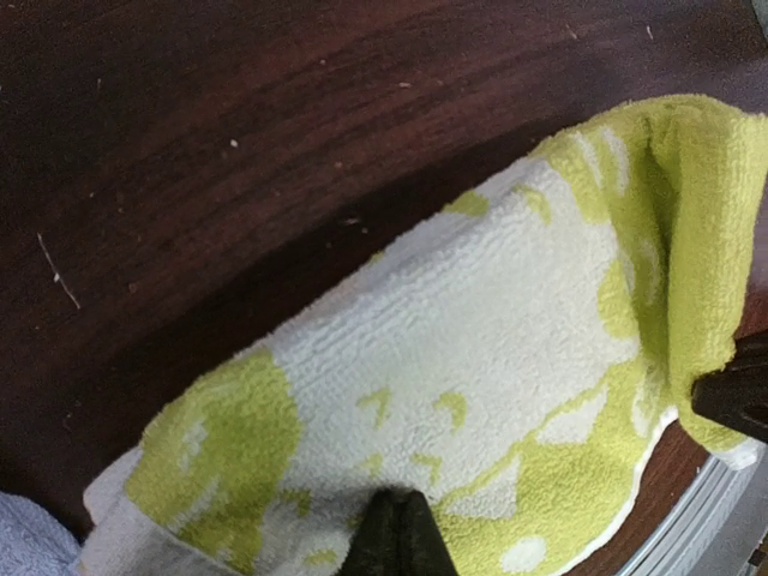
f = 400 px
The camera is separated from the towel at column 502, row 366 by 8.9 centimeters.
To line the gripper up with the towel at column 502, row 366, it needs to move 2.3 centimeters right.
